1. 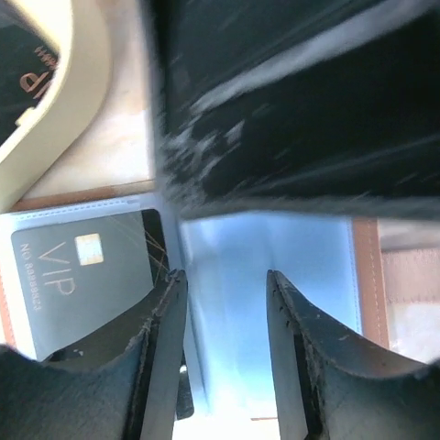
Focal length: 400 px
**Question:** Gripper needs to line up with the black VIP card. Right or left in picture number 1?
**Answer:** left

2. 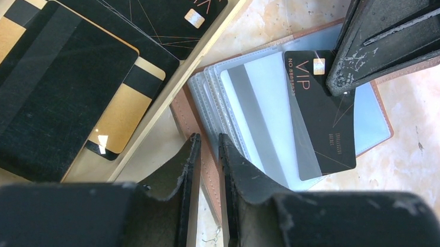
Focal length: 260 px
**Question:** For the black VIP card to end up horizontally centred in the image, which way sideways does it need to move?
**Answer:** left

